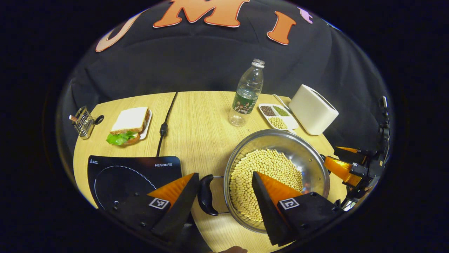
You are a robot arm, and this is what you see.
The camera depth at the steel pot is 8.9 in.
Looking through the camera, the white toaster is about 13.5 in away.
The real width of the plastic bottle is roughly 2.4 in.
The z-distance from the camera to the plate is 9.6 in.
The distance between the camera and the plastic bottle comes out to 10.7 in.
